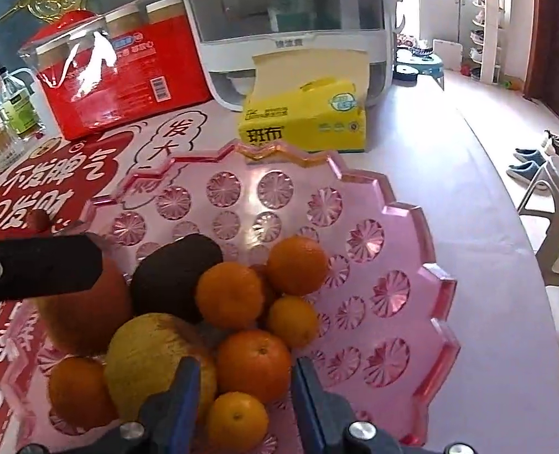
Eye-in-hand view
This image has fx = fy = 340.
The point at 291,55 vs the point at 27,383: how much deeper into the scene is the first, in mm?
211 mm.
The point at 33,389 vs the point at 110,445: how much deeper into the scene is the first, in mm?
84 mm.
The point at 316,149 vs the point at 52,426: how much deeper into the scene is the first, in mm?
231 mm.
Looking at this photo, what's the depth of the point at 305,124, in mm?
340 mm.
